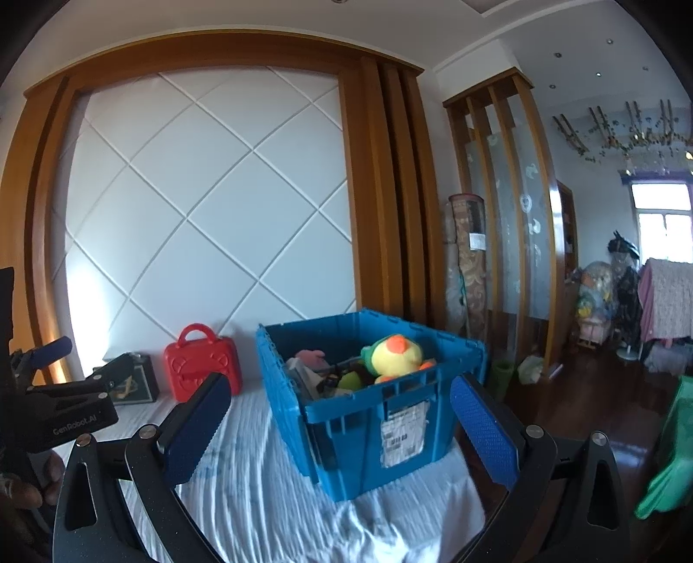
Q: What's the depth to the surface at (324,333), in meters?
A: About 0.968 meters.
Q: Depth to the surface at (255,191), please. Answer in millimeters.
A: About 1073 millimeters.
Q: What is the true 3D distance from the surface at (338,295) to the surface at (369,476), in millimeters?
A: About 905 millimeters.
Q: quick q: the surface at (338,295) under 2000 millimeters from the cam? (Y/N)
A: Y.
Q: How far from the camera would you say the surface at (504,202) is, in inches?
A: About 54.6 inches.
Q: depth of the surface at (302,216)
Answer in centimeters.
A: About 117.3 centimeters.
